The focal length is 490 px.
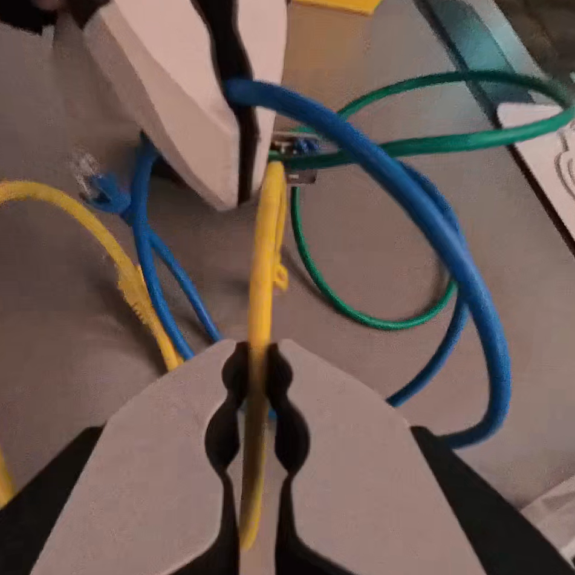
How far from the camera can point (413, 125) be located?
48.3 centimetres

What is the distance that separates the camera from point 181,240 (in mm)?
295

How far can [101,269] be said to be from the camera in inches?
10.22

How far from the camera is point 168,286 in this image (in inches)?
10.78

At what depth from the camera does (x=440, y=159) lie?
0.476 meters

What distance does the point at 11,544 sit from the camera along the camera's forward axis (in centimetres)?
6.4

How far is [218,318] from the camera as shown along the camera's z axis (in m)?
0.277
